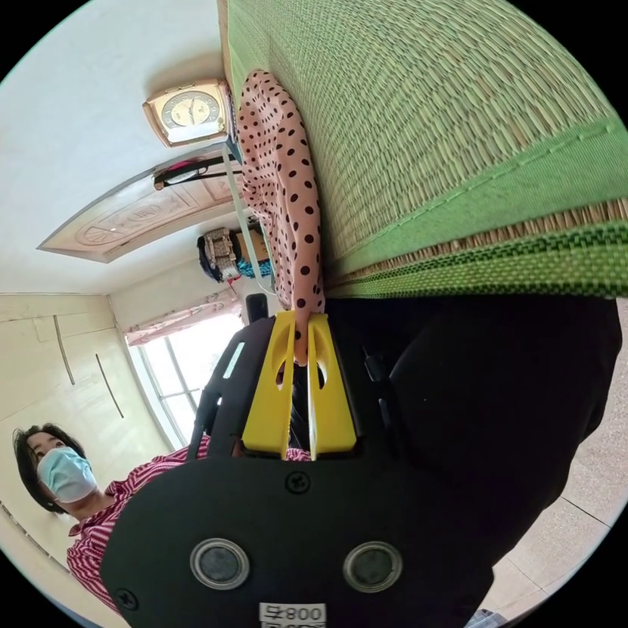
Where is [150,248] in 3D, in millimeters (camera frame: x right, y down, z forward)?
(-1830, -766, 1896)

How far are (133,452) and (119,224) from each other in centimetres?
305.2

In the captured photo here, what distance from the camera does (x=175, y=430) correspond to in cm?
305.2

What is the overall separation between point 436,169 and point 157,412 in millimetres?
4285

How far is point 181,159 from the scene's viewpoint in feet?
3.04

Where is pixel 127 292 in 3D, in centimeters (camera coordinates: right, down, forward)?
(-294.0, -37.3, 253.8)

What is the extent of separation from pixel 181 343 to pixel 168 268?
47.34 inches

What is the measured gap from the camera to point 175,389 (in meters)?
3.04

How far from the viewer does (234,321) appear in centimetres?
306.1

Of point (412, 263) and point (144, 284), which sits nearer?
point (412, 263)

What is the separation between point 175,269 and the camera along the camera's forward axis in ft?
8.85

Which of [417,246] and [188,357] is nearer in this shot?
[417,246]

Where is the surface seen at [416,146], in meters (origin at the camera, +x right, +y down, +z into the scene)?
(0.051, -0.079, 0.077)

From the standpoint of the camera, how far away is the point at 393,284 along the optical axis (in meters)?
0.14

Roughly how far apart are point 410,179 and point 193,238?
8.694ft

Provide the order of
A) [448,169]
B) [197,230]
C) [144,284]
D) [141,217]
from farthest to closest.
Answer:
[144,284] > [197,230] > [141,217] > [448,169]

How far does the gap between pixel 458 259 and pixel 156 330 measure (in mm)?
3575

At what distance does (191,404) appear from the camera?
10.223ft

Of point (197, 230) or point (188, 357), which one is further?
point (188, 357)

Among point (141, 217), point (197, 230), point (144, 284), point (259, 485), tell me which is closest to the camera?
point (259, 485)

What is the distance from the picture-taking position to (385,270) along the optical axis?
14.7cm

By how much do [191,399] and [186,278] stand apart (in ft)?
6.79

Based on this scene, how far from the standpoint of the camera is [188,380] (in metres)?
3.07
